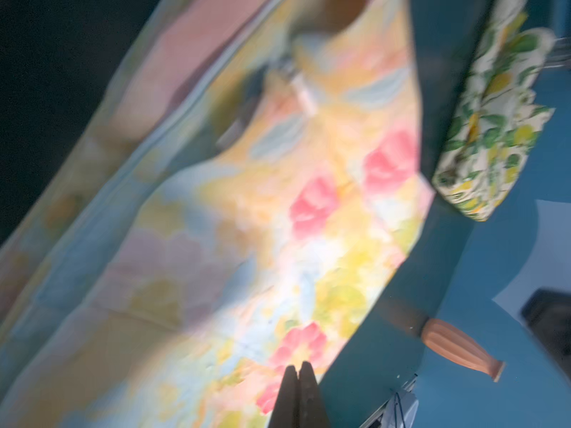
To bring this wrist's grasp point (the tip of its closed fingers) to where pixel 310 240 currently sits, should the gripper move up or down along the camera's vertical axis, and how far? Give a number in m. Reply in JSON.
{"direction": "up", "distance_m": 0.043}

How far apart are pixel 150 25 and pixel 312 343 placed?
15.5cm

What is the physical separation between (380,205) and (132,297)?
12.1 centimetres

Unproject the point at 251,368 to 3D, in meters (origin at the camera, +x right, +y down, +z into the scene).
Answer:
(-0.018, 0.077, 0.124)

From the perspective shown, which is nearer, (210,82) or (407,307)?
(210,82)

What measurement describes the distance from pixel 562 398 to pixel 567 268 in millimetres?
229

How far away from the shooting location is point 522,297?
45.9 centimetres

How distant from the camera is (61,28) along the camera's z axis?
6.8 centimetres

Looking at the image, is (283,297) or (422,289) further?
(422,289)

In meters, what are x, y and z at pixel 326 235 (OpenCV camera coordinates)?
(0.022, 0.011, 0.125)

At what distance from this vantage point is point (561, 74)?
1.464 feet

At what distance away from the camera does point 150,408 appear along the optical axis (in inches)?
3.82

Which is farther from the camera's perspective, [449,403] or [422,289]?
[449,403]

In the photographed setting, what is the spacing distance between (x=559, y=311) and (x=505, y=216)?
54.7cm

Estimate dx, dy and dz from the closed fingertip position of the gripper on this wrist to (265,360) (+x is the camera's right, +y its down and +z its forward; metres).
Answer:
(-0.015, 0.018, 0.037)

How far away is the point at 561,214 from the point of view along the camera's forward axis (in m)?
0.432

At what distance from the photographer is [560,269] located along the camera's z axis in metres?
0.425

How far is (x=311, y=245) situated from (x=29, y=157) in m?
0.103

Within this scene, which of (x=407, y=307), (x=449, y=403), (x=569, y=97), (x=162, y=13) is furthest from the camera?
(x=449, y=403)

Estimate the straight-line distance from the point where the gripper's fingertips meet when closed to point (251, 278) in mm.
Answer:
40

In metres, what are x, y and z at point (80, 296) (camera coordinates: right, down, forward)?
(-0.066, 0.025, 0.080)

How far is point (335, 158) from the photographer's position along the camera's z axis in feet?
0.345

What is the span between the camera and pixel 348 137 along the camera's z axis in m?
0.101

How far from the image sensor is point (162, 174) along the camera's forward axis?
8.0 cm

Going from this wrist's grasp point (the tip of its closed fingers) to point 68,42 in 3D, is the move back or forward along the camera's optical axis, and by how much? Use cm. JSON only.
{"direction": "back", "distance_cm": 2.1}

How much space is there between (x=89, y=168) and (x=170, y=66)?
0.036 m

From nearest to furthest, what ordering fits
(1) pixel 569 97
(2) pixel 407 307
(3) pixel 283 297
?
(3) pixel 283 297 → (2) pixel 407 307 → (1) pixel 569 97
